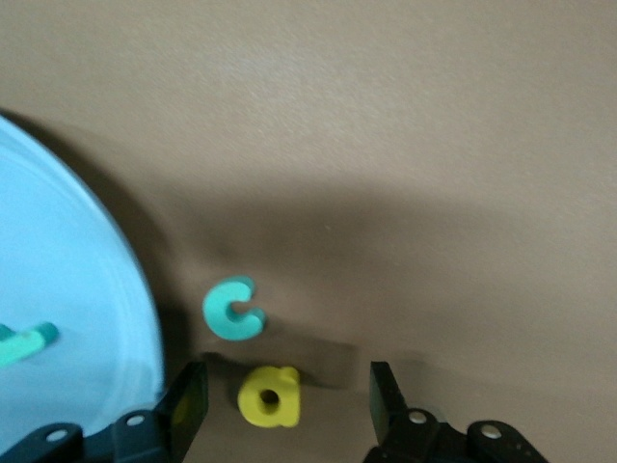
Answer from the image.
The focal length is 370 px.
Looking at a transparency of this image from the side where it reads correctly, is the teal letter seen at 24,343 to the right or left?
Left.
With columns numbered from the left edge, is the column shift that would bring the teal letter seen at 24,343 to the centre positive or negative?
Positive.
